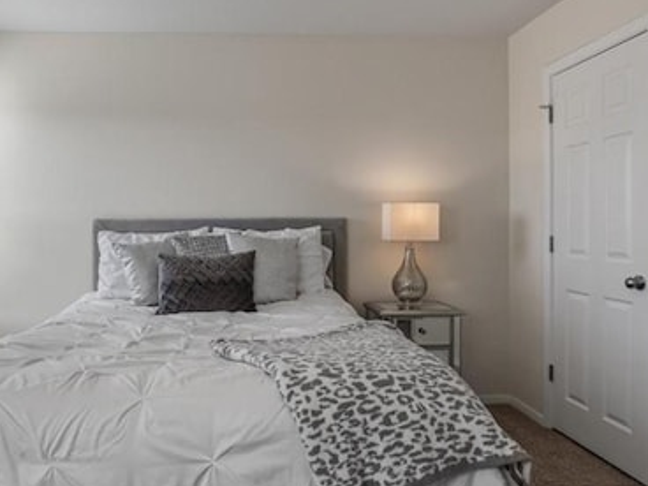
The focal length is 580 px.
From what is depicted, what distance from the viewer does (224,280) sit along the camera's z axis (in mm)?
2894

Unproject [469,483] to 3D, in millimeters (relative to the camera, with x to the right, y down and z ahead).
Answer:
(368, 619, 1569)

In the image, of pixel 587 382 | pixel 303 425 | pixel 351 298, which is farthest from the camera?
pixel 351 298

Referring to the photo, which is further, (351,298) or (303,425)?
(351,298)

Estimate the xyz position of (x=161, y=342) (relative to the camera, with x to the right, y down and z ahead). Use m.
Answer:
(-0.59, 0.36, 2.08)

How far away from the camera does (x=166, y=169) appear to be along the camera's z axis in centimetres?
369

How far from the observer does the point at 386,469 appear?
4.99 ft

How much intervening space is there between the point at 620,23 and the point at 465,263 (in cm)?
169

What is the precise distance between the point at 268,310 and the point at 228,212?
1.08 m

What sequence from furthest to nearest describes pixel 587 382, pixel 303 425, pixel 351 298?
1. pixel 351 298
2. pixel 587 382
3. pixel 303 425

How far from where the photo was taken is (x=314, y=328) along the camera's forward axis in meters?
2.34

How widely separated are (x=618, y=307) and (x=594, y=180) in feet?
2.13

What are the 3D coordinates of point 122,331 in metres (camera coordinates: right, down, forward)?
(-0.80, 0.35, 2.24)

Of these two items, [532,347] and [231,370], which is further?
[532,347]

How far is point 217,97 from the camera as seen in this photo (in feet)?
12.2

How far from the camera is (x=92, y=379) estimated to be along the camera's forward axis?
1626 millimetres

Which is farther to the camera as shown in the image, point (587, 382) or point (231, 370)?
point (587, 382)

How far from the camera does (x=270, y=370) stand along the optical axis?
5.56 feet

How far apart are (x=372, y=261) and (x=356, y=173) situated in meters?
0.59

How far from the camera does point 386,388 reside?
64.6 inches

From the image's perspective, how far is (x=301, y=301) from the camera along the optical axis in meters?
3.10

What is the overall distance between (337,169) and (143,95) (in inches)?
53.2

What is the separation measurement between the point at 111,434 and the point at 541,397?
9.37 ft
